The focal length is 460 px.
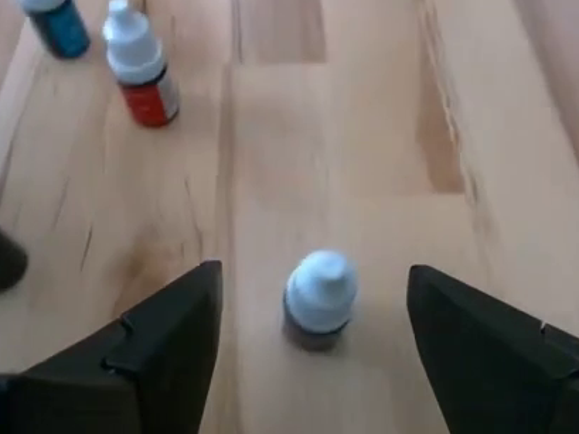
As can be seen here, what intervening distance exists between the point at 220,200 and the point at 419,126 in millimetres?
83

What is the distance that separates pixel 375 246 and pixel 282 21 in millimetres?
114

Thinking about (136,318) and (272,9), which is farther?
(272,9)

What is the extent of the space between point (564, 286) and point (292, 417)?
0.097 meters

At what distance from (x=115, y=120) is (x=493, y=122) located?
149 millimetres

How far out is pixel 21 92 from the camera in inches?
7.20

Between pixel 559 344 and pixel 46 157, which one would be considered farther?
pixel 46 157

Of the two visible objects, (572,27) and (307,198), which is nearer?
(307,198)

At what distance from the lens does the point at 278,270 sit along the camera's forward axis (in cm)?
15.1

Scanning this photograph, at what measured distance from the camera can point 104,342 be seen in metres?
0.067

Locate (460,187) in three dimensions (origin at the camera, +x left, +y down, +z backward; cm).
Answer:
(-6.2, -1.1, -16.7)

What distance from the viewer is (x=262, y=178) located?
0.547 feet

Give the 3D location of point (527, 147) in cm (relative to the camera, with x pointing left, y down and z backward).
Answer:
(-9.1, -2.7, -17.6)

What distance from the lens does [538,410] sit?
0.064m

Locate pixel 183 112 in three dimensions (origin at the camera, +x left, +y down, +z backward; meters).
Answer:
(0.042, -0.041, -0.180)

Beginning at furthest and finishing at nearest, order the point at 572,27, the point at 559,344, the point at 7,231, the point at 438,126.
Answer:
the point at 572,27
the point at 438,126
the point at 7,231
the point at 559,344

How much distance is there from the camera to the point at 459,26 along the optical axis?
206 millimetres

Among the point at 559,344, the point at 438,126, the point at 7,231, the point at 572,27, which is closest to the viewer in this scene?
the point at 559,344

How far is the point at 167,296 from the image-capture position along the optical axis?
8.4cm

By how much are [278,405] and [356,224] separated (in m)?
0.064

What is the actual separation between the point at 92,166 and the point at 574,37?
213 mm

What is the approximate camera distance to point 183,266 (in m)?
0.151

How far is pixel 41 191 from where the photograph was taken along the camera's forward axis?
0.162 m
